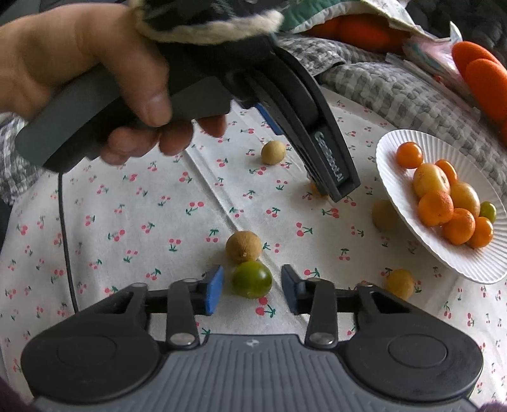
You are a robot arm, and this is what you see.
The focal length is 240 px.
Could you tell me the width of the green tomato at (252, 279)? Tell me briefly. About 0.028 meters.
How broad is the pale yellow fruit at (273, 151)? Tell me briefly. Close to 0.026 meters.
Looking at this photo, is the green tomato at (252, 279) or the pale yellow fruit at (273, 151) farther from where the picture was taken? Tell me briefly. It's the pale yellow fruit.
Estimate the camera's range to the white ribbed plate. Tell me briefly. About 0.203 meters from the camera.
